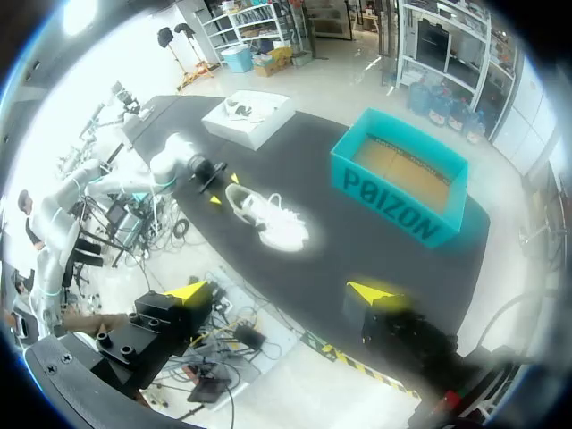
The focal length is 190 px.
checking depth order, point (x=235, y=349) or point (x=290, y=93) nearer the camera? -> point (x=235, y=349)
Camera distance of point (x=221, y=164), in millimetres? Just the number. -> 634
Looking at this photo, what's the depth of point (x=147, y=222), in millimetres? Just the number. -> 1748
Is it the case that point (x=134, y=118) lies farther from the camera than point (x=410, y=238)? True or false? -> True.
